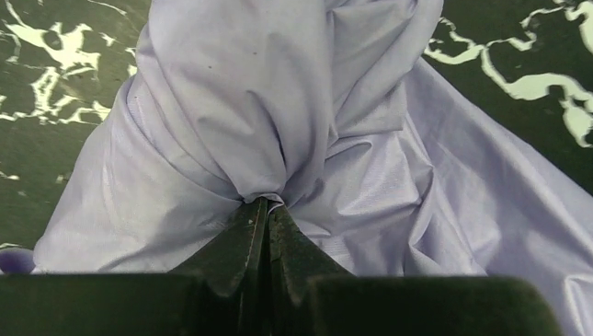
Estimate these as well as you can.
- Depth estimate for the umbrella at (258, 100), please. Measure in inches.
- 3.9 in or so.
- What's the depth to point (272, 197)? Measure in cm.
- Its depth is about 12.1 cm.
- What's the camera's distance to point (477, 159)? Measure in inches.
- Around 6.1 in.
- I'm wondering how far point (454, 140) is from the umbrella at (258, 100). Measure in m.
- Roughly 0.091 m.
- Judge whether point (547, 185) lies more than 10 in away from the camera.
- No.
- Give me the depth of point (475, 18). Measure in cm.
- 18.5 cm or so.
